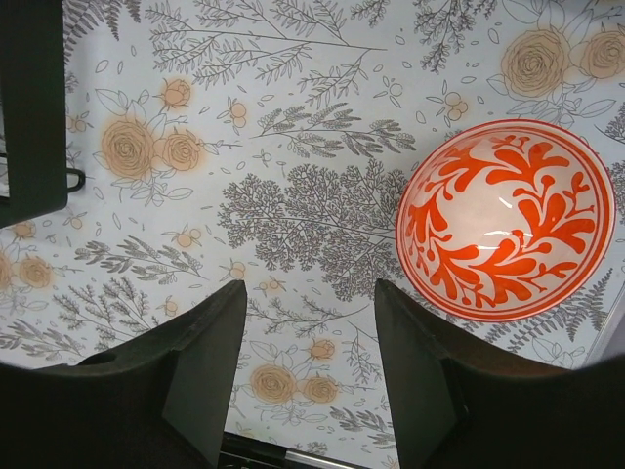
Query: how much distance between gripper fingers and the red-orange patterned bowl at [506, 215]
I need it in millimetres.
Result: 163 mm
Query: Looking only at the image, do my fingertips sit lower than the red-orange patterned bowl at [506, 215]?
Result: yes
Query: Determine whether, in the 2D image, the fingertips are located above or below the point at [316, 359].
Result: above
